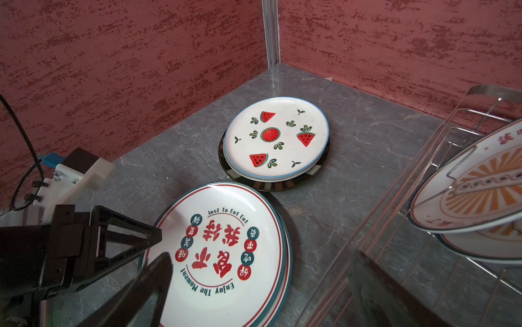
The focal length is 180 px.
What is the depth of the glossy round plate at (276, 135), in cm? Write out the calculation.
Physical span ≈ 20.2 cm
Edges: (224, 139), (327, 139)
Apparent span = 327 - 224 = 103 px
Distance = focal length · physical span / apparent span = 180 · 20.2 / 103 = 35.3 cm
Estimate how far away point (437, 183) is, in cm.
26.0
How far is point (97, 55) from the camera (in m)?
0.384
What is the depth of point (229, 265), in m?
0.249
